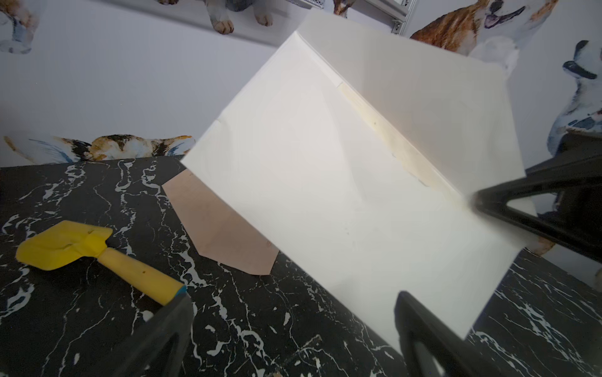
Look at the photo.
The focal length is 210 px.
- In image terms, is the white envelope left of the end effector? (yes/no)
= no
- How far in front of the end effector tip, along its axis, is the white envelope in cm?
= 6
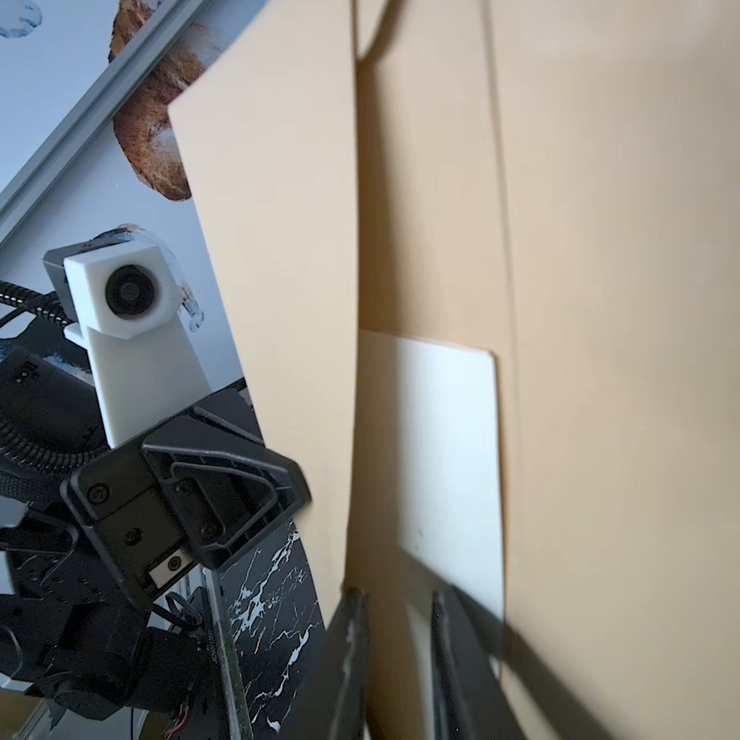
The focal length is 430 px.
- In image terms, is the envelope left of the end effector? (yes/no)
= no
